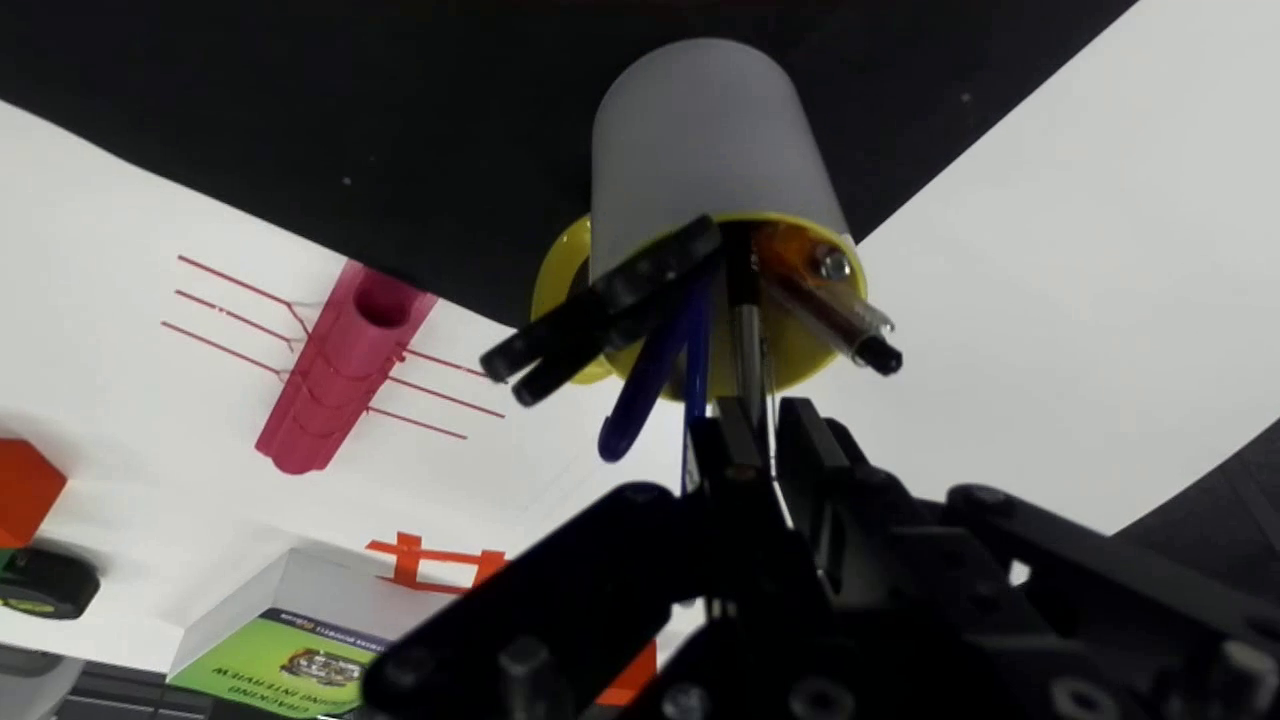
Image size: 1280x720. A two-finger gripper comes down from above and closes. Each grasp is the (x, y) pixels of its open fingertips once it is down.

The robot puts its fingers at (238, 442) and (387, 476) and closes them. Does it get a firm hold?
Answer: No

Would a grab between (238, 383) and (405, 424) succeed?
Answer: Yes

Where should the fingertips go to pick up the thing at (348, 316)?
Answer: [[256, 358], [416, 401]]

